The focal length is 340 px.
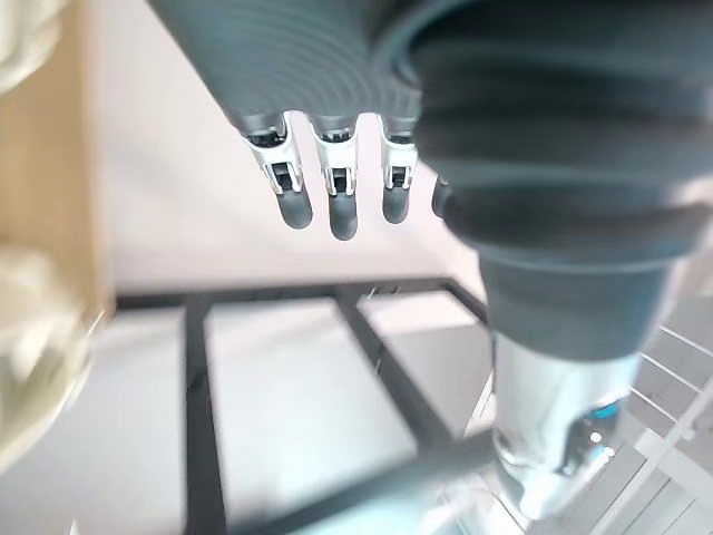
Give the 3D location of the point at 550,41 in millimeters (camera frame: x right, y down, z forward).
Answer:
(23, -29, 42)

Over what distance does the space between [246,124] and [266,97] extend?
1.4 cm

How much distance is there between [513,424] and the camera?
0.274 feet

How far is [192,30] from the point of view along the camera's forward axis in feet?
0.192

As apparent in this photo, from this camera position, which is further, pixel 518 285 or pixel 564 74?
pixel 518 285

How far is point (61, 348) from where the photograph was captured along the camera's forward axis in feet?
0.720

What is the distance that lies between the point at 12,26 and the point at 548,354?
1.075 ft

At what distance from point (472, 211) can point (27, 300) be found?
263 mm

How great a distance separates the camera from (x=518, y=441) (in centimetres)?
8.7

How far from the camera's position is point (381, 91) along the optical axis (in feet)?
0.223

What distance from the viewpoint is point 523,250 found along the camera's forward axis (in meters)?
0.058

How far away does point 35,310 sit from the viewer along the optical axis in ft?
0.665

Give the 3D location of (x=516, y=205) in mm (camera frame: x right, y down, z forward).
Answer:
(25, -12, 57)

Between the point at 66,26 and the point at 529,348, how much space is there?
0.317m

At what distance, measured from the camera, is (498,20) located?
4.4cm

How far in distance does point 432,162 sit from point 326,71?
0.087 feet

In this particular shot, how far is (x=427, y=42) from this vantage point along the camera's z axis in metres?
0.052

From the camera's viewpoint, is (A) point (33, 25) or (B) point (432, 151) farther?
(A) point (33, 25)

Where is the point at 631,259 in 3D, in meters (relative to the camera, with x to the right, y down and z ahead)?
(0.038, -0.003, 0.048)

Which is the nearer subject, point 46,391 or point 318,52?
point 318,52

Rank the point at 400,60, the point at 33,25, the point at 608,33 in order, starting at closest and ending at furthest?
the point at 608,33, the point at 400,60, the point at 33,25

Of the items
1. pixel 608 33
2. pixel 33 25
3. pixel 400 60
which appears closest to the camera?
pixel 608 33

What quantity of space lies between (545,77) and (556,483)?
9.9 centimetres
